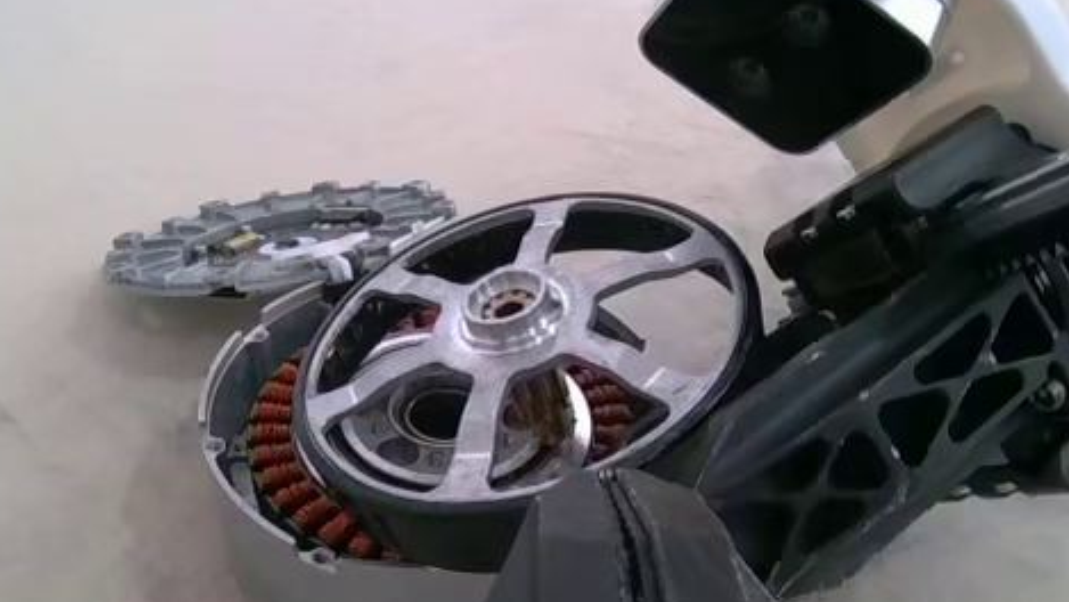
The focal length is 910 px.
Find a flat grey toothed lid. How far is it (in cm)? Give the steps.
Pixel: (279, 236)
Edge pixels: (106, 272), (454, 211)
Apparent span = sqrt((454 - 106)**2 + (272 - 211)**2) = 353 px
Real span ~ 9.1 cm
Distance from the camera = focal length * real span / apparent span = 910 * 9.1 / 353 = 23.5 cm
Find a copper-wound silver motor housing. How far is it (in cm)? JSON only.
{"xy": [288, 495], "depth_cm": 15.3}
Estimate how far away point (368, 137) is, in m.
0.314
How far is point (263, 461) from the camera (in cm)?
16.1
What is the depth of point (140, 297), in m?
0.239
